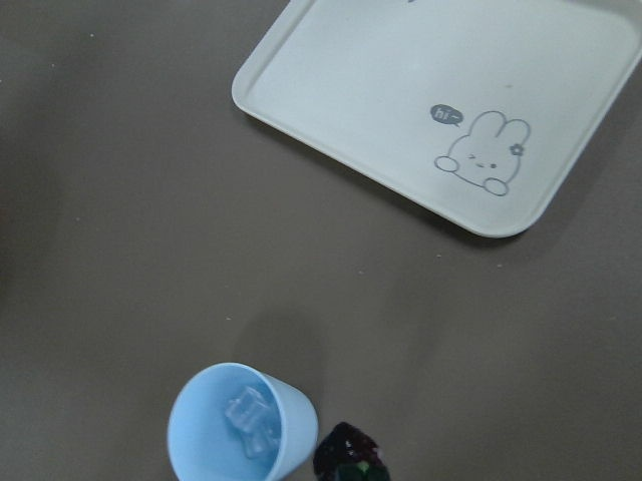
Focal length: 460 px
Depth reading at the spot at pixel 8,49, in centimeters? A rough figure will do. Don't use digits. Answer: sixty-four centimetres
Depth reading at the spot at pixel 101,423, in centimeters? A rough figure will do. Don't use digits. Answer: thirty-nine centimetres
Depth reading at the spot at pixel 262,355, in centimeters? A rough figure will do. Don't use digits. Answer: thirty-six centimetres
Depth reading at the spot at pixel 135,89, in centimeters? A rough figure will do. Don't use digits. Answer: fifty-two centimetres
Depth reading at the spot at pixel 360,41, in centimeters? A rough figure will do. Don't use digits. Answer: forty-three centimetres
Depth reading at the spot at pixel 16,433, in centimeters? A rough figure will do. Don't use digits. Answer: forty-two centimetres
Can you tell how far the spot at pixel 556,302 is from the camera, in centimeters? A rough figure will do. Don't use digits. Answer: thirty-one centimetres
